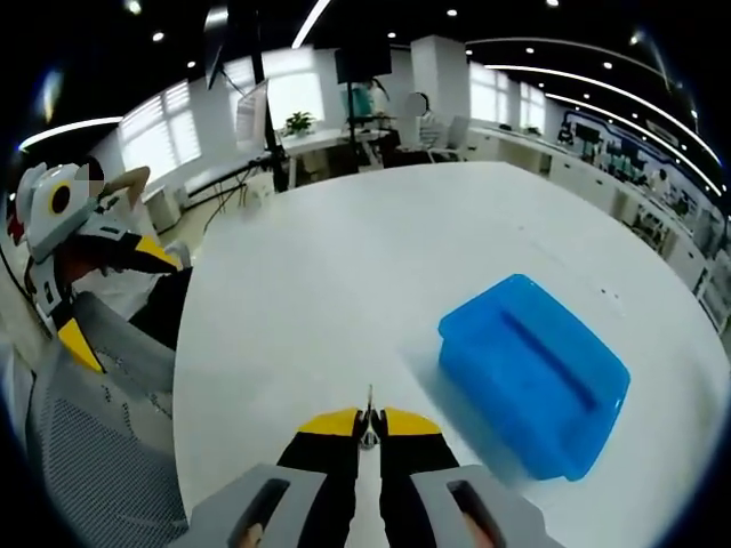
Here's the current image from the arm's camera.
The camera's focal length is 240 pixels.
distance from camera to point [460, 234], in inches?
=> roughly 14.6 in
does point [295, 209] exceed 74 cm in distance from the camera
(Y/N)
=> N
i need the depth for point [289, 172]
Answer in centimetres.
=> roughly 177.7 cm
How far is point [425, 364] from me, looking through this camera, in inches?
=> roughly 8.2 in
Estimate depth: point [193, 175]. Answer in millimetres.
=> roughly 2872 mm
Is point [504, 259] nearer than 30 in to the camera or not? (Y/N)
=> Y
